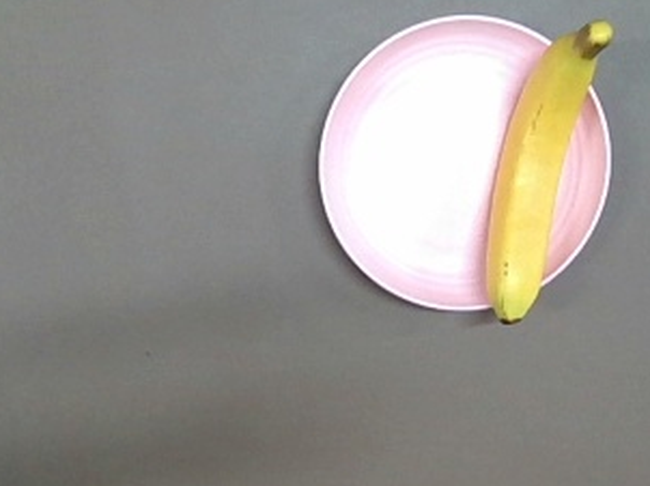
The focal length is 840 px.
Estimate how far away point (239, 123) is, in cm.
57.7
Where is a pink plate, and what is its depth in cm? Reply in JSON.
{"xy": [418, 115], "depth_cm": 56.9}
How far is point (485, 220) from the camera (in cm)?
58.1
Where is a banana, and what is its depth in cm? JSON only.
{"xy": [554, 95], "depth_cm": 52.1}
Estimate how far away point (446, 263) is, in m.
0.585
